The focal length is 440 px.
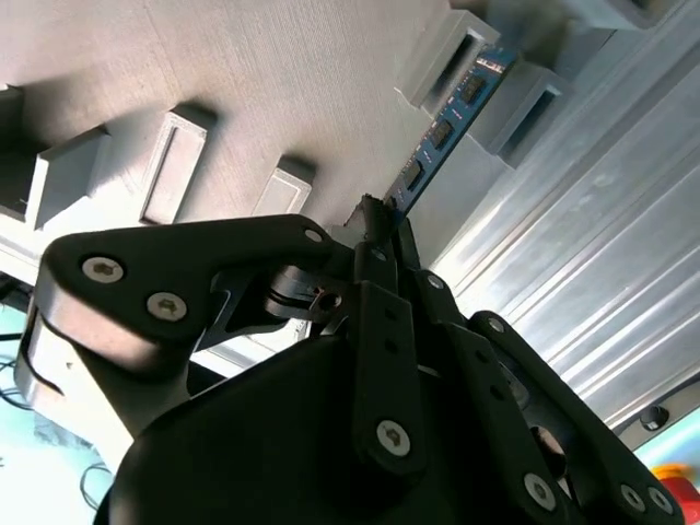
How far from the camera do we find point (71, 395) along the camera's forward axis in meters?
0.077

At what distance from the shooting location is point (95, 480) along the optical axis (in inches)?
61.39

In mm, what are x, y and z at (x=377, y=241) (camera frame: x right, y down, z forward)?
(9, -6, 139)

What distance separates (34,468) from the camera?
59.06 inches

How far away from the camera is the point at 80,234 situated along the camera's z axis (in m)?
0.078

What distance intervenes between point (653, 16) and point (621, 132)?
0.069 m

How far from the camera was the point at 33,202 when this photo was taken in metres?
0.156

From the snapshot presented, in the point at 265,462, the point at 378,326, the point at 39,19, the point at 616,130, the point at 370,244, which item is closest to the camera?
the point at 265,462

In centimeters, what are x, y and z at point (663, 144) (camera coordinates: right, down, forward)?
(14.1, -5.1, 19.1)

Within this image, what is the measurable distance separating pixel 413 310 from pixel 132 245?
0.235 feet

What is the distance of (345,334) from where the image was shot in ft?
0.308

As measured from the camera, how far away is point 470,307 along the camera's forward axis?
0.236 m

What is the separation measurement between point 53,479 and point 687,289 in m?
1.957

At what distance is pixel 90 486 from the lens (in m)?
1.573

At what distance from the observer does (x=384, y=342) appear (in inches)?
3.41

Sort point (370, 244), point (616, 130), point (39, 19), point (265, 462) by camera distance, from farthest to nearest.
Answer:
point (616, 130)
point (39, 19)
point (370, 244)
point (265, 462)

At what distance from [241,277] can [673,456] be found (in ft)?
0.911

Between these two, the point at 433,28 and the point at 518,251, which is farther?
the point at 518,251

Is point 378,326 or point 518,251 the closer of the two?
point 378,326

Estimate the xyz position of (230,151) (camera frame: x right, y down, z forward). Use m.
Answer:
(-0.051, -0.046, 0.186)

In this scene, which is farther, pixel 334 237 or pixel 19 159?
pixel 19 159

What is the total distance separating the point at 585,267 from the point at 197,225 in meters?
0.201

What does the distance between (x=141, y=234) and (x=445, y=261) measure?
0.530 feet
